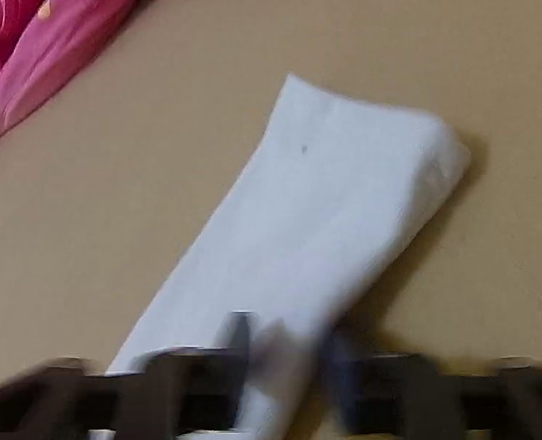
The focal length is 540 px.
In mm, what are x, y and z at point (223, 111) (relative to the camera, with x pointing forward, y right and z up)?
(282, -25, 57)

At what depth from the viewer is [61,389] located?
83mm

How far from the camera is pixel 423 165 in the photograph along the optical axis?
0.14 metres

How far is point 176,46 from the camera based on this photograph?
1.252 ft

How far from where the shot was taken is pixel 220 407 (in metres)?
0.10

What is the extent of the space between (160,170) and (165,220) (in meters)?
0.04

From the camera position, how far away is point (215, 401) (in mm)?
97

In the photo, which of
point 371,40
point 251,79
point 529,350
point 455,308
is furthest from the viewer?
point 251,79

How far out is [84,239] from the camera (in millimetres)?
337

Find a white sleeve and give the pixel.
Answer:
(334, 207)

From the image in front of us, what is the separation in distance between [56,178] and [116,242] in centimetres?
18.0

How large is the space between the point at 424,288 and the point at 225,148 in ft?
0.48

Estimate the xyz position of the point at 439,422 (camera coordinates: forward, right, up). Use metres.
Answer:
(0.074, 0.025, -0.030)

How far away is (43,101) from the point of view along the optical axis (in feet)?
2.07

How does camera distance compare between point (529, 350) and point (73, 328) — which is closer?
point (529, 350)

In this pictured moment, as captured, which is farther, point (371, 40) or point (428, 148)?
point (371, 40)

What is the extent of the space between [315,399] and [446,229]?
0.06 m

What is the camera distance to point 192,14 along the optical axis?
0.39m
